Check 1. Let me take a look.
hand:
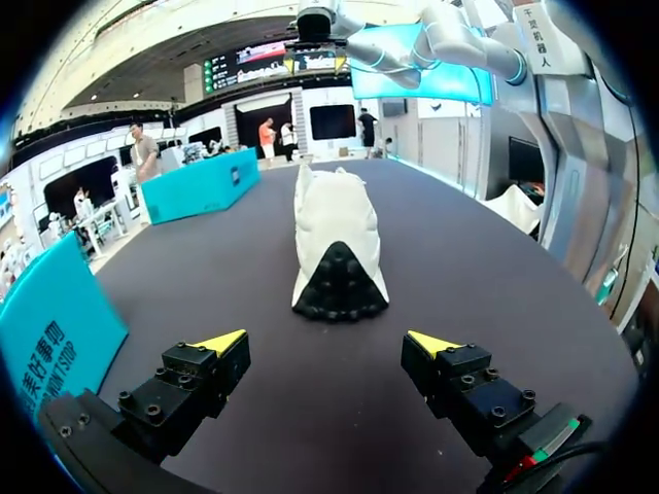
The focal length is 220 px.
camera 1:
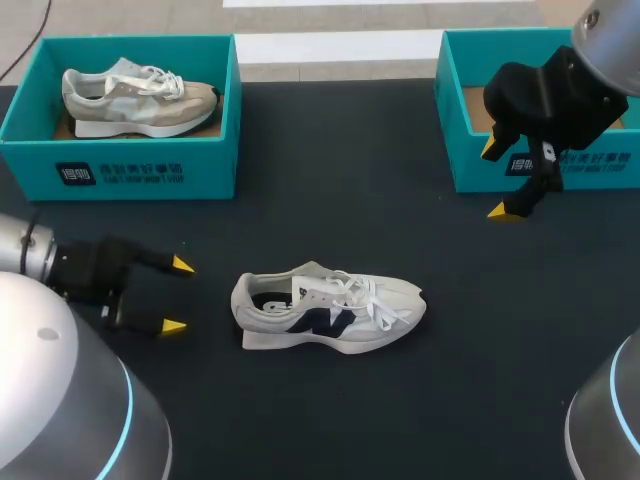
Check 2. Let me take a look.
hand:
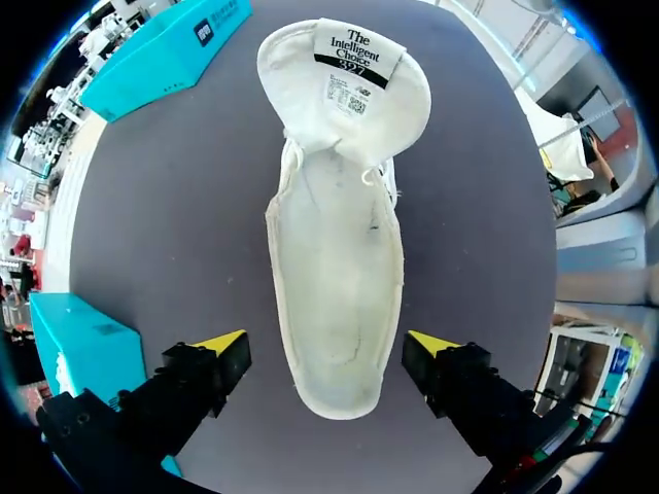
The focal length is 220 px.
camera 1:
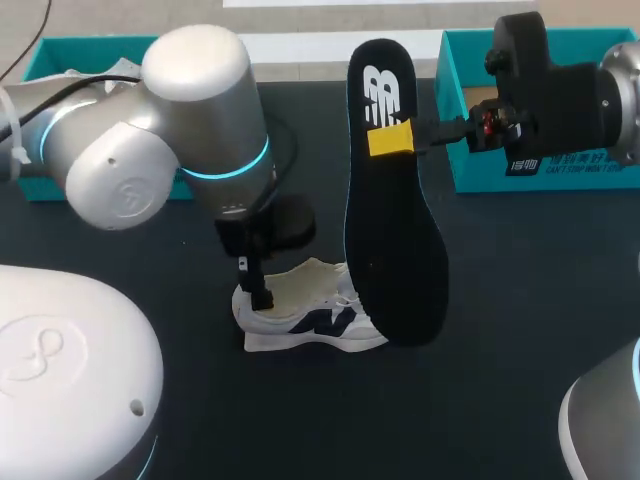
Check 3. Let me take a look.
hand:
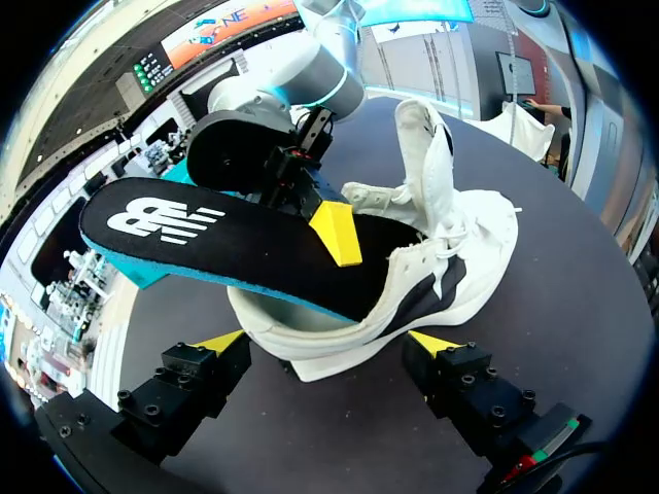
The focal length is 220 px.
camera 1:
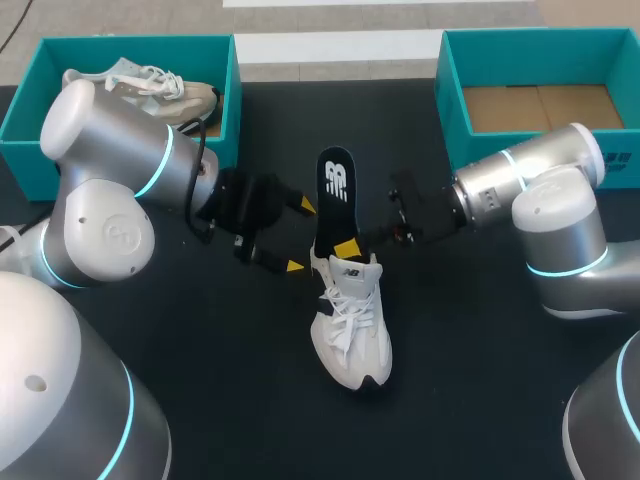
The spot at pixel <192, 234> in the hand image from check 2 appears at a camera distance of 21.8 cm.
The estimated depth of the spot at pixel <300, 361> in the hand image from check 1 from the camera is 15.7 cm.
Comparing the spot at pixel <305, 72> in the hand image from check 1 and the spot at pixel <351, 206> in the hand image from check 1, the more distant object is the spot at pixel <305, 72> in the hand image from check 1.
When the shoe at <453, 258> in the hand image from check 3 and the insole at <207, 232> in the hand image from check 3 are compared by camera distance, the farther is the shoe.
